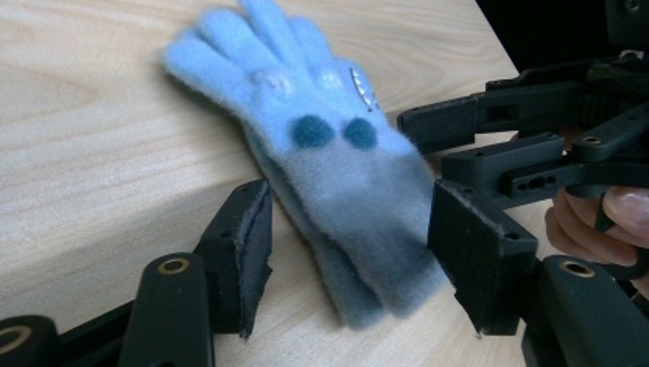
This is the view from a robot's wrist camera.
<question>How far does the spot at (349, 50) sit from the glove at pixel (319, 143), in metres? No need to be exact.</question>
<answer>Estimated: 0.10 m.</answer>
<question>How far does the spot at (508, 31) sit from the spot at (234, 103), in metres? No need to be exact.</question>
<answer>Estimated: 0.46 m.</answer>
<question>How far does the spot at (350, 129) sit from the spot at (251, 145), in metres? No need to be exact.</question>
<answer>Estimated: 0.03 m.</answer>
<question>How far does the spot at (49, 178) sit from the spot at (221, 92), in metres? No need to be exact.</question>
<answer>Estimated: 0.05 m.</answer>
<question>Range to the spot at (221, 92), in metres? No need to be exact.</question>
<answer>The spot at (221, 92) sits about 0.11 m away.</answer>
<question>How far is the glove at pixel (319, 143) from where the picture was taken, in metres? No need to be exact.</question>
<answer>The camera is 0.11 m from the glove at pixel (319, 143).</answer>
